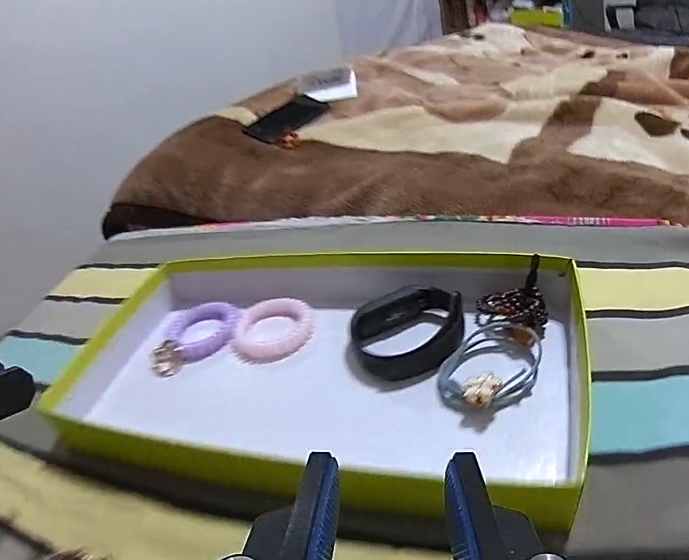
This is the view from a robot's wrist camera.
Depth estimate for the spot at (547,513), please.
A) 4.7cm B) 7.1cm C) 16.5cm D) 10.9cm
C)
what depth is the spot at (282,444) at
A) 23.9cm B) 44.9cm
A)
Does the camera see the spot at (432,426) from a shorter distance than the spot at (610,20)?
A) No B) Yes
B)
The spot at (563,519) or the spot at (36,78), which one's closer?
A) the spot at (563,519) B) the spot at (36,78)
A)
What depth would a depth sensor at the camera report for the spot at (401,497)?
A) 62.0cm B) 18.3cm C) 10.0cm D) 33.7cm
B)
